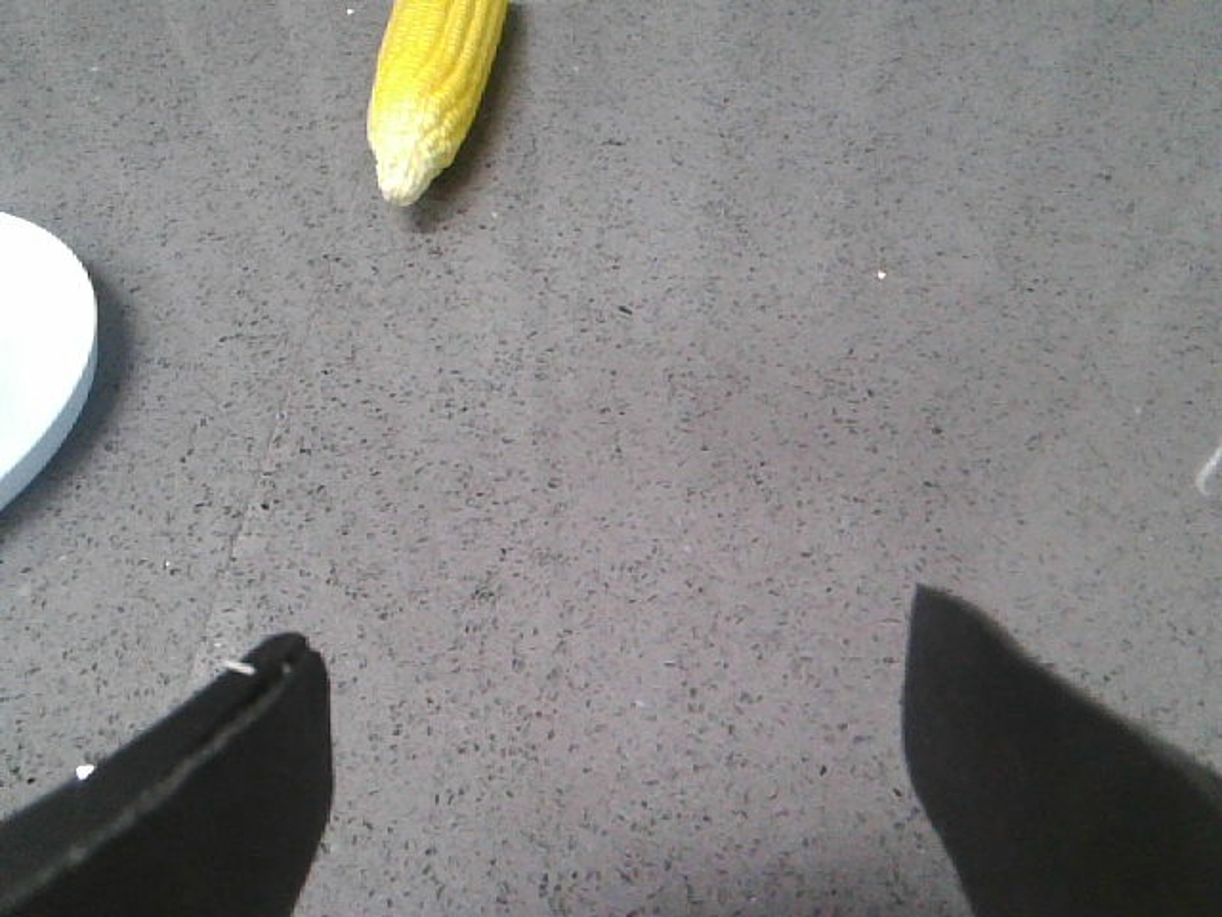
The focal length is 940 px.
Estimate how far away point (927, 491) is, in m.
0.319
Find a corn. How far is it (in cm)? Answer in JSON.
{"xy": [440, 42], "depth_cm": 41.7}
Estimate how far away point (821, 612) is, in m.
0.292
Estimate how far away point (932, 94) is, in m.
0.461
